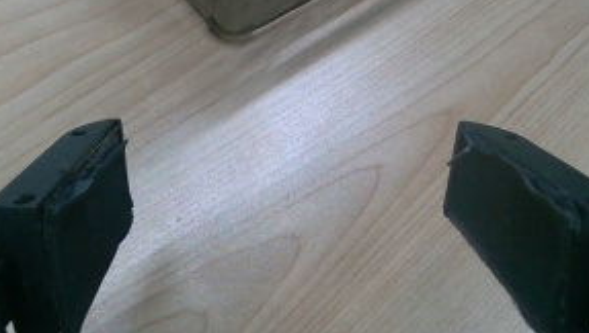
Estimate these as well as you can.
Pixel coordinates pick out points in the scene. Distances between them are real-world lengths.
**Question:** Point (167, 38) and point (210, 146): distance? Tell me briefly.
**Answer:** Roughly 0.049 m in a straight line.

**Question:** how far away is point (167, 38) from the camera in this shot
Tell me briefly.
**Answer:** Somewhere near 0.166 m.

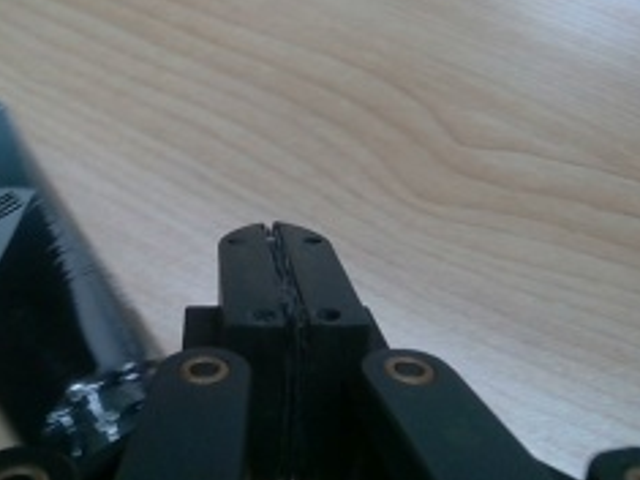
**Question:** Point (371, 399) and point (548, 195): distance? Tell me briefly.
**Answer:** Roughly 0.144 m in a straight line.

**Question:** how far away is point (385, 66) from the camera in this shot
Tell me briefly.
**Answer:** Somewhere near 0.213 m.

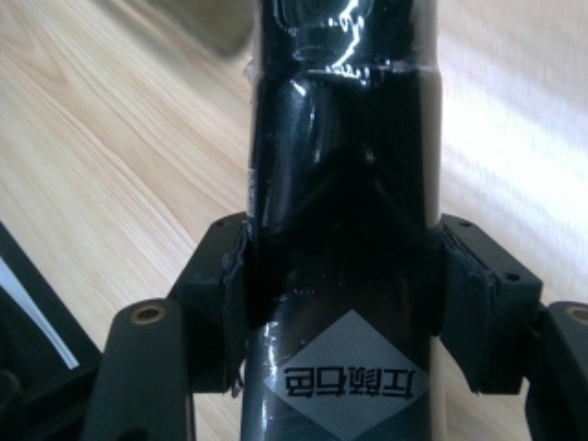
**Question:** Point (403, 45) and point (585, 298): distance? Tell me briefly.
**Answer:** Roughly 0.124 m in a straight line.

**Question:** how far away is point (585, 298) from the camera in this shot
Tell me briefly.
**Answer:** Somewhere near 0.140 m.

